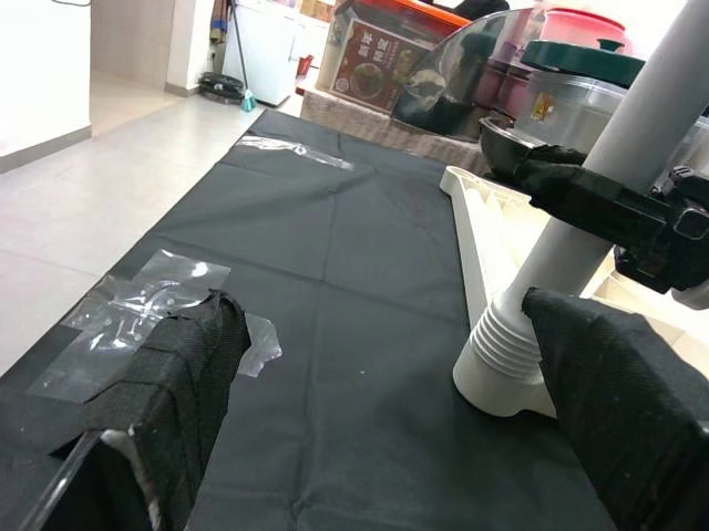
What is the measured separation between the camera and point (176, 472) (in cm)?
7.1

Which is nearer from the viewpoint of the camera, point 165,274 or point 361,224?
point 165,274

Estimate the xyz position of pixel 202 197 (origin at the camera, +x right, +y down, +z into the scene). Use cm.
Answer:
(-14.9, -6.5, 43.1)

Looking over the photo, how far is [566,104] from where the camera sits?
2.840 feet

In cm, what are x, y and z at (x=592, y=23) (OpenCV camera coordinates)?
(62.7, -64.7, 119.1)

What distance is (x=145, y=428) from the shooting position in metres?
0.061

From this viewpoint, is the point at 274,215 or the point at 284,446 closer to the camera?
the point at 284,446

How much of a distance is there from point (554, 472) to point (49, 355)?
287 mm

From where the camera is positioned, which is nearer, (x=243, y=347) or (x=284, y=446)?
(x=243, y=347)

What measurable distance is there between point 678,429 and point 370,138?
1181 millimetres

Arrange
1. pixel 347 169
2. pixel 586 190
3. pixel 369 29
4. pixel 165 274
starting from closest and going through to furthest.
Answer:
pixel 586 190 < pixel 165 274 < pixel 347 169 < pixel 369 29

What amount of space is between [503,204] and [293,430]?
1.643 ft

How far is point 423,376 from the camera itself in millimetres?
303

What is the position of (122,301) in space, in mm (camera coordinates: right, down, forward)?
(-145, 22, 276)

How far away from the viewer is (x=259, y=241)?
391 mm

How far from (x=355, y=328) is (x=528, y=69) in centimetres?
108.5

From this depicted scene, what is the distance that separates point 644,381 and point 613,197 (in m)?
0.142

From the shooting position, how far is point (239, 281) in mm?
332

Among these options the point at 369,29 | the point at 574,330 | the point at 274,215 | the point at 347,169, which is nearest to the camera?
the point at 574,330

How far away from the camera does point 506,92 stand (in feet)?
4.008

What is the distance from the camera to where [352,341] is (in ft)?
1.028

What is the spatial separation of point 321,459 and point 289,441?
0.018m

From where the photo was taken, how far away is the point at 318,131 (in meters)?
0.783
